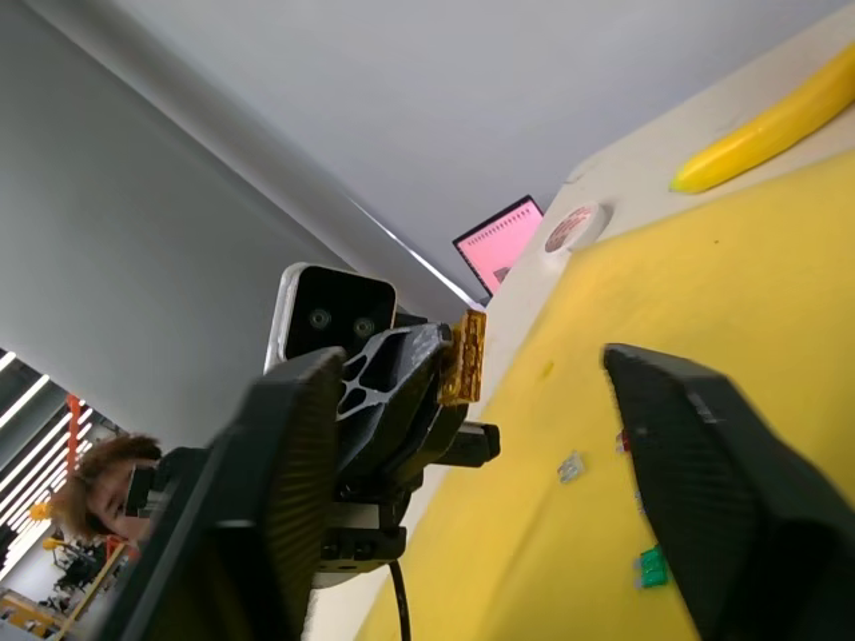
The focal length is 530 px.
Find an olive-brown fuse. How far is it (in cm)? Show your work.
Location: (466, 358)
Endpoints: (459, 404), (467, 310)
Size in the image = √((467 - 459)² + (404 - 310)²) = 94 px
True size ≈ 2.1 cm
Distance = focal length · true size / size in the image = 530 · 2.1 / 94 = 11.8 cm
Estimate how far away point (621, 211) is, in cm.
64.9
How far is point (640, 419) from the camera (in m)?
0.09
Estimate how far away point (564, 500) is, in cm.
33.7
